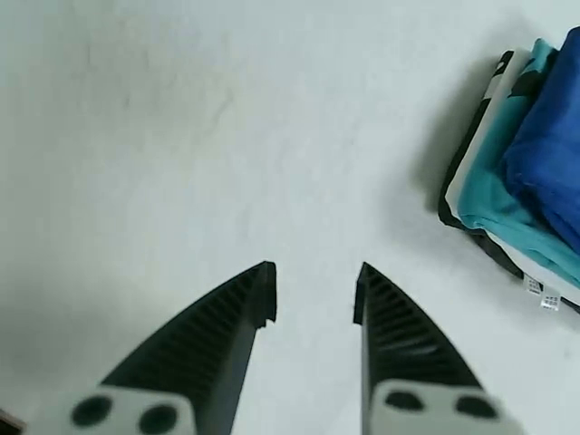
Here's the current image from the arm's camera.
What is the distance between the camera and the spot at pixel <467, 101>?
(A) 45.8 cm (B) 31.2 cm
B
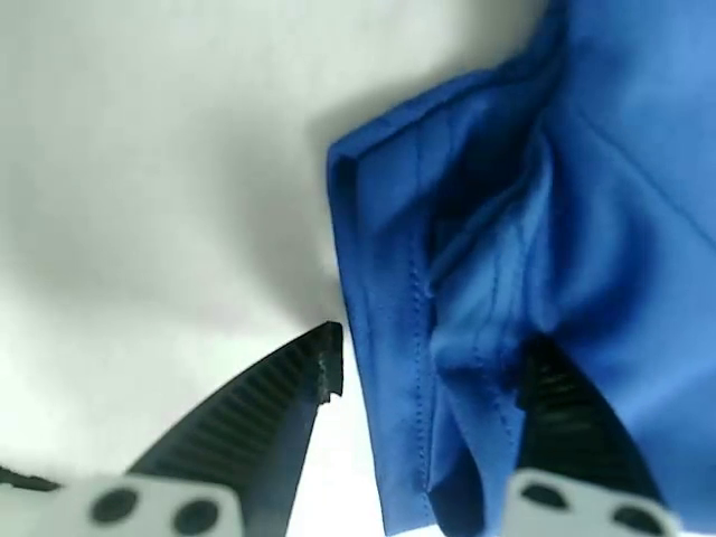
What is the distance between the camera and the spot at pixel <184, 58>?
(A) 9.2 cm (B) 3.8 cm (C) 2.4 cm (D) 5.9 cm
A
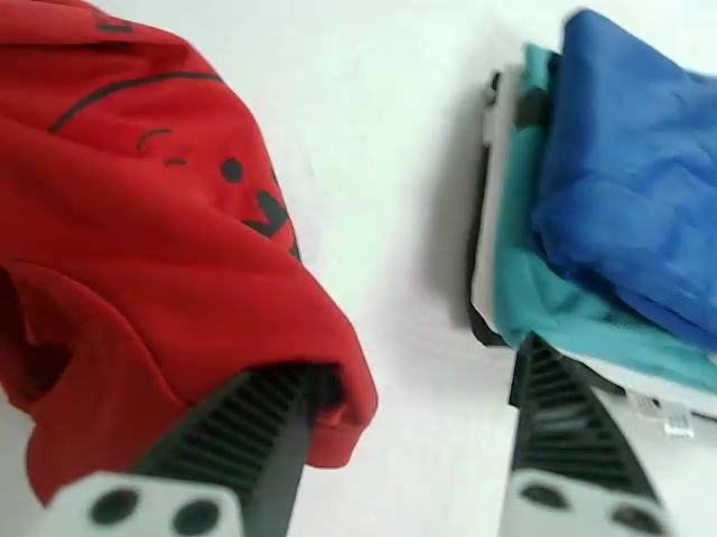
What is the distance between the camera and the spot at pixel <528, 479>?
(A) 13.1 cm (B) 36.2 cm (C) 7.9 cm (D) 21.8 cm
C
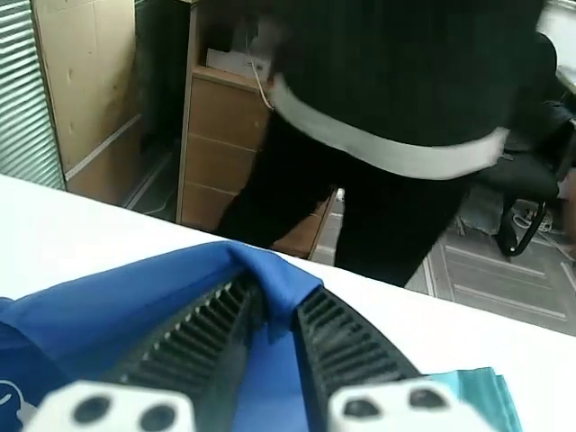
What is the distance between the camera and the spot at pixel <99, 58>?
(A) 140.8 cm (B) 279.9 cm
A
